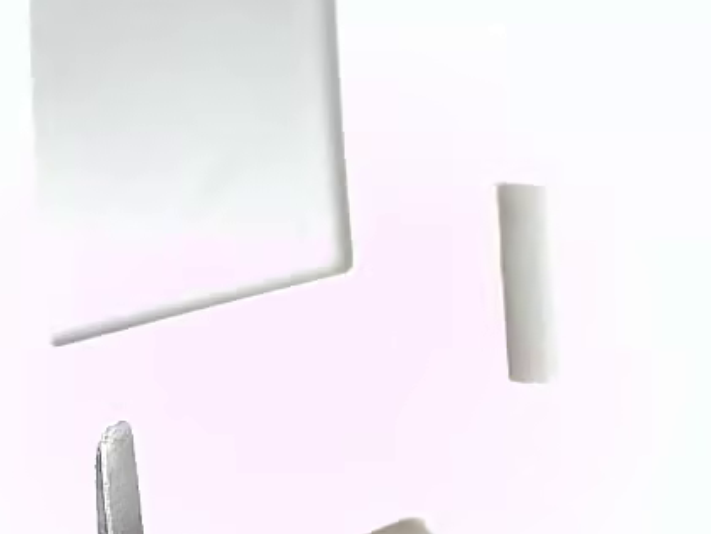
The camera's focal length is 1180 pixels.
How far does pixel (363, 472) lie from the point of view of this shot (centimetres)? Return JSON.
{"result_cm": 25.4}
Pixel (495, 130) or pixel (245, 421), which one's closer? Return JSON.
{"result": "pixel (245, 421)"}
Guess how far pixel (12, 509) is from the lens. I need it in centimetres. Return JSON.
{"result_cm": 20.4}
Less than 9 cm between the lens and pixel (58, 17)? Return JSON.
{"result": false}
